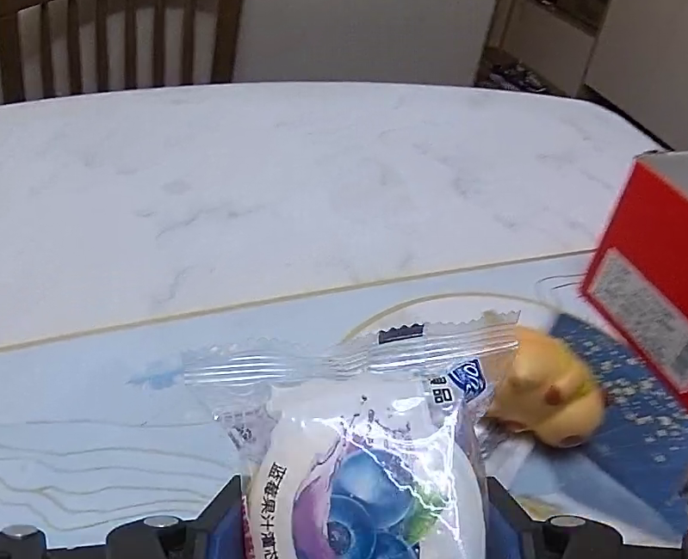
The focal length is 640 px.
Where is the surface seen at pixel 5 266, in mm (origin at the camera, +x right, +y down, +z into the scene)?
(-205, -12, 353)

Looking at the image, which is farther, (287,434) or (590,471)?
(590,471)

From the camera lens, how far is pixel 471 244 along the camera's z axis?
444 mm

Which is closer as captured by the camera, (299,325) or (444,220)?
(299,325)

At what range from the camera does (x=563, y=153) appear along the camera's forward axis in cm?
59.8

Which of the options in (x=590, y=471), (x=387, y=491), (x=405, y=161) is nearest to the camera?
(x=387, y=491)

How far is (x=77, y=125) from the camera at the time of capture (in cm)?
49.2

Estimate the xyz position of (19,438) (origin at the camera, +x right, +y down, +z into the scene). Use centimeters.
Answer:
(-15.2, 7.1, 26.7)

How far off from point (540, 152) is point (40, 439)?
19.56 inches

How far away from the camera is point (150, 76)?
1.124m

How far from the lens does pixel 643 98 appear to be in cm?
233.2

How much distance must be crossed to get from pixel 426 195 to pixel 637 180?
171mm

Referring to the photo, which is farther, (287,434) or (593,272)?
(593,272)

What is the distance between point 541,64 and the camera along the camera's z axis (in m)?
2.888

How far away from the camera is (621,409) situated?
0.342 meters

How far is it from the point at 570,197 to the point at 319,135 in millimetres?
220

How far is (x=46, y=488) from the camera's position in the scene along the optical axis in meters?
0.249

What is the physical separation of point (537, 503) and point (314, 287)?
178 mm

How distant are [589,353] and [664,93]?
229.4 centimetres

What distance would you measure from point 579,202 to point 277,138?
0.852 ft

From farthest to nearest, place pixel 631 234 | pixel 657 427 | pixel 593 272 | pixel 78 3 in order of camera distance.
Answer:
1. pixel 78 3
2. pixel 593 272
3. pixel 631 234
4. pixel 657 427

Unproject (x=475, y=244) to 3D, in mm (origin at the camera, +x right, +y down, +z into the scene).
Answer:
(92, -25, 445)

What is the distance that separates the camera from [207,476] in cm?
27.1
